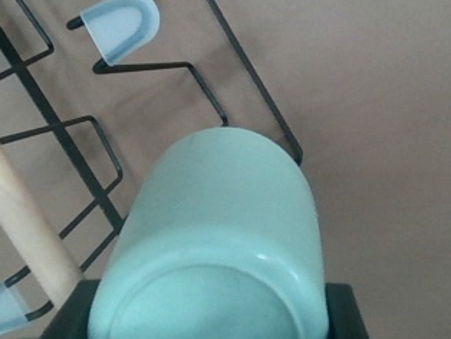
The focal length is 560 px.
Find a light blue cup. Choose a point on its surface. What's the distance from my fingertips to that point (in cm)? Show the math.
Where the fingertips would meet: at (218, 309), depth: about 16.4 cm
Light blue cup: at (208, 321), depth: about 12.2 cm
Ahead = object depth - fingertip depth = 12.2 - 16.4 = -4.2 cm
Right of the fingertips: about 0.1 cm
Down from the fingertips: about -1.3 cm
Total distance = sqrt(ahead^2 + right^2 + down^2) = sqrt((-4.2)^2 + 0.1^2 + (-1.3)^2) = 4.4 cm
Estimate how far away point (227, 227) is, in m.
0.124
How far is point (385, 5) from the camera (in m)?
0.323
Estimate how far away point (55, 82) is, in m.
0.355
